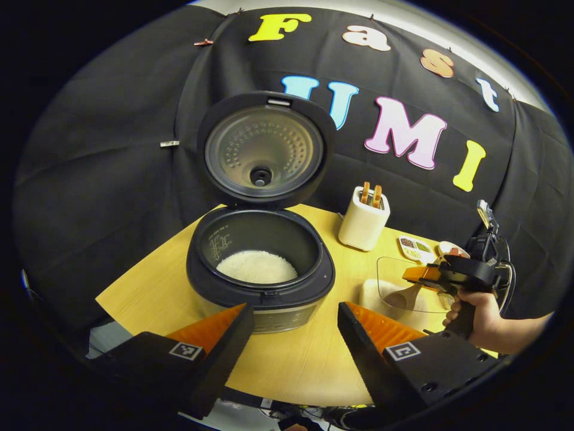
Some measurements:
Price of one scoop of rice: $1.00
Q: Please compute the straight-line distance between the surface at (382,152) and the surface at (167,163). Tell me briefly.
A: Roughly 40.1 inches in a straight line.
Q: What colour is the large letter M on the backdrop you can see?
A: Pink
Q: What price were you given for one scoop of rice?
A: $1.00
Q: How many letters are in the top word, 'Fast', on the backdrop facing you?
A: There are four letters in that word.
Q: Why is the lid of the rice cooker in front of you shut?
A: The rice cooker's lid is not shut; it is standing open.
Q: Looking at this photo, what's the depth of the worktop at pixel (296,359)? Tell me briefly.
A: Estimated at 9.3 inches.
Q: Say how far the worktop at pixel (296,359) is from the rice cooker at pixel (260,269). Tell me briefly.
A: Estimated: 8.4 inches.
Q: How far back from the lens is the surface at (350,170)? Tell me briefly.
A: It's roughly 30.9 inches from the lens.
